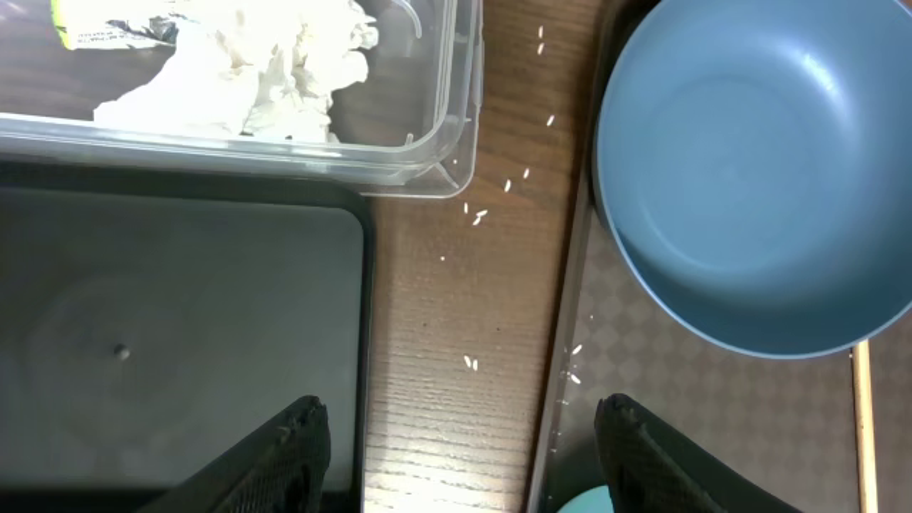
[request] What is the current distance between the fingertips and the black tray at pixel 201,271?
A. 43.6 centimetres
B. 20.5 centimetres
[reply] B
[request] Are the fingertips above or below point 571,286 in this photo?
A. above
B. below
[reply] B
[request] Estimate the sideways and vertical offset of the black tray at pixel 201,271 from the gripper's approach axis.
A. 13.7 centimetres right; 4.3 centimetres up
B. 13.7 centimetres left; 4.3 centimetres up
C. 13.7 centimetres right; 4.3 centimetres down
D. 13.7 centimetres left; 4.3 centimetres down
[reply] D
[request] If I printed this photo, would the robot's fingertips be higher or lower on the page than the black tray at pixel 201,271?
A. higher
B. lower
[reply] B
